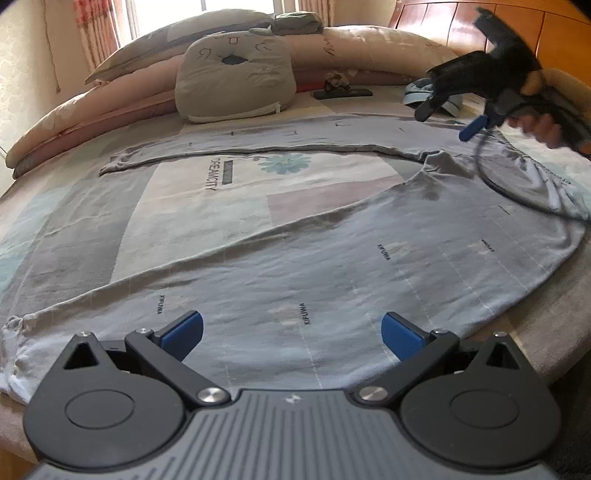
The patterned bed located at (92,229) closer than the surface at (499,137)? yes
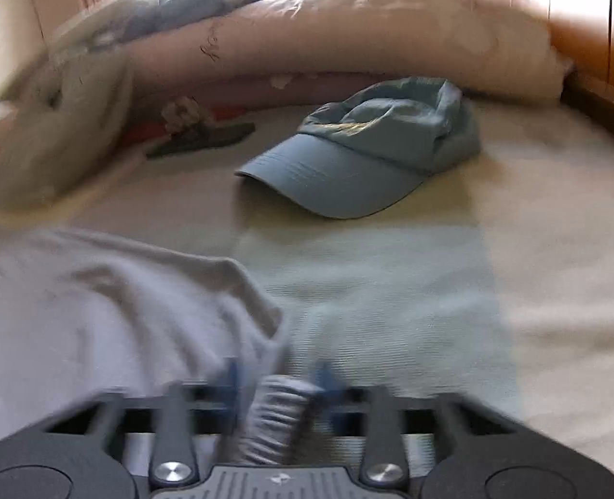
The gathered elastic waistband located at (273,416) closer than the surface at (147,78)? yes
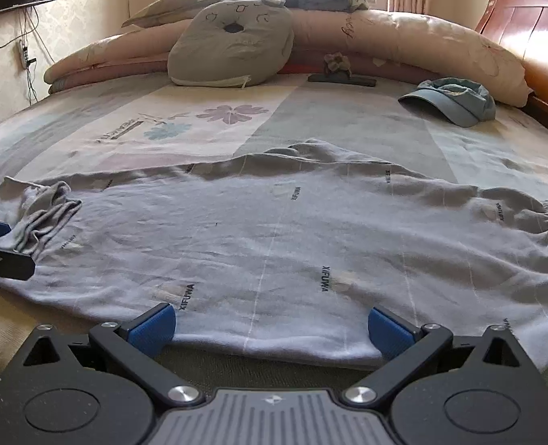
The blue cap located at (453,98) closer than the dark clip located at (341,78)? yes
